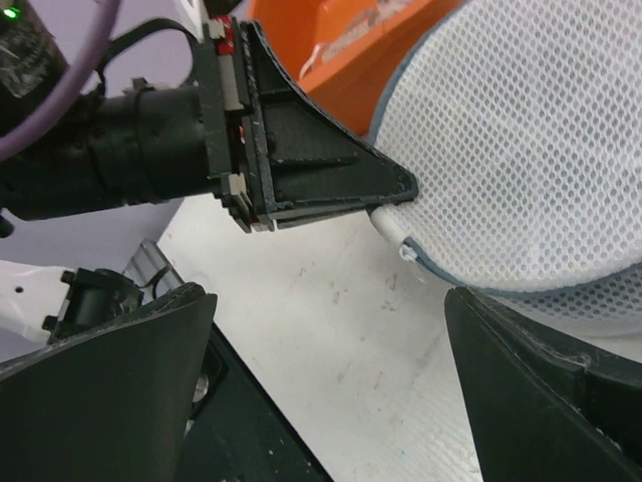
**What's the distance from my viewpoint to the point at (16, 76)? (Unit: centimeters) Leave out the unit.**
16.8

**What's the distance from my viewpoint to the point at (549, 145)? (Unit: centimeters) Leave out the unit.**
19.2

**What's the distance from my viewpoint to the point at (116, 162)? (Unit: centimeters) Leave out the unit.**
21.1

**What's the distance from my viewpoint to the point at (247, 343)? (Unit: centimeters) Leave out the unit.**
45.6

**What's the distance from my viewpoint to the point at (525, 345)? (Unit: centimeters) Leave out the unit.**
8.9

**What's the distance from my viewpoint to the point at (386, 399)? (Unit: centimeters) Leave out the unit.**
31.7

